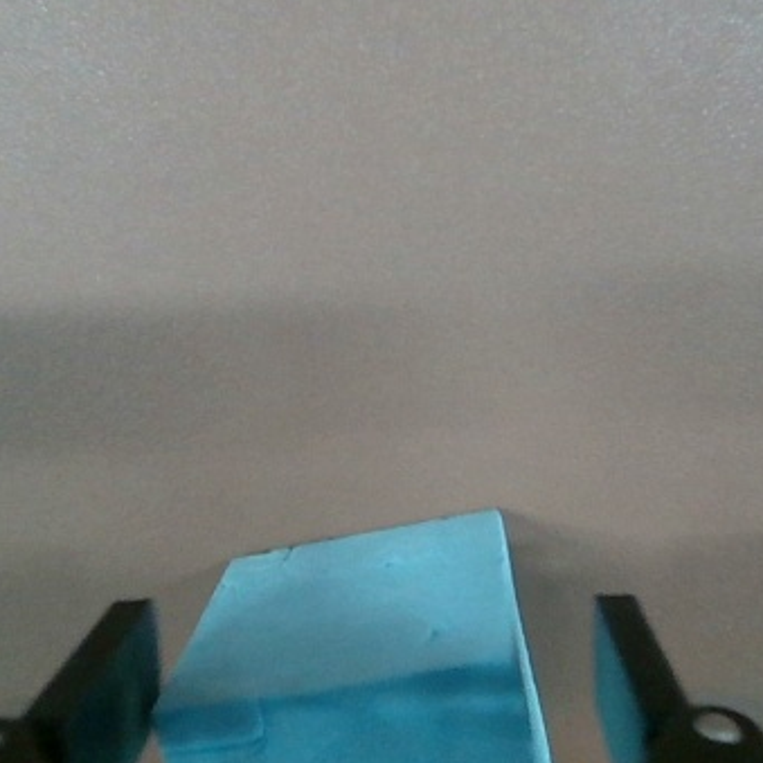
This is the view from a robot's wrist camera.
Fingertips to the light blue block at column 363, row 696: how far?

The gap is 4 cm.

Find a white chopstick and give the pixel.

No white chopstick in view, so I can't say.

